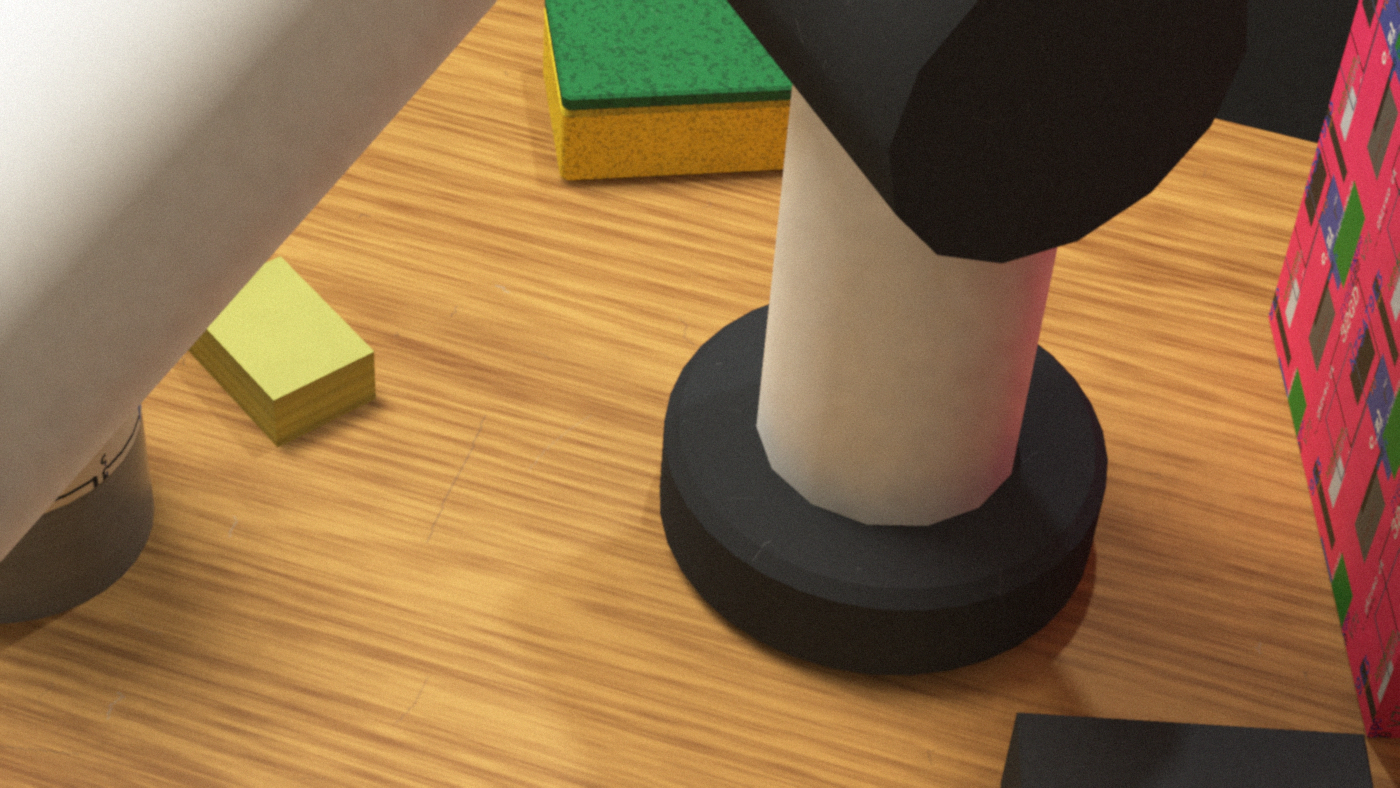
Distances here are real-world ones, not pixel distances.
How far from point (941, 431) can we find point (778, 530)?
0.176 ft

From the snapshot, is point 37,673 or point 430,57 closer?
point 430,57

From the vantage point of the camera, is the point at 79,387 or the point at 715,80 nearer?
the point at 79,387

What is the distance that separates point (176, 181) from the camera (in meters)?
0.385

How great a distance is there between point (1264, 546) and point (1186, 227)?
0.446ft

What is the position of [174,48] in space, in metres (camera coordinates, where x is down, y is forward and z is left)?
(-0.049, 0.382, 0.075)

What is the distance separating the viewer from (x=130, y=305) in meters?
0.388

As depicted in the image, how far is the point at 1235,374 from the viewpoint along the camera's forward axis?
81.2 cm

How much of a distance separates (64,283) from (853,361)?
32.4cm

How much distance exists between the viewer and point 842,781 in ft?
2.286

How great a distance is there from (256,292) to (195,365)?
0.094 feet

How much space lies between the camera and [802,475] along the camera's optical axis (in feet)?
2.345

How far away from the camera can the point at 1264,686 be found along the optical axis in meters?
0.727

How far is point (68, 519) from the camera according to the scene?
69.9cm

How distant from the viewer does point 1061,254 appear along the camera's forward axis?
846mm

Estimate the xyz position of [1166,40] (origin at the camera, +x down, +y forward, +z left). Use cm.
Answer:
(-7.9, 59.9, -10.4)

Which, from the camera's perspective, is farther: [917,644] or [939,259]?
[917,644]
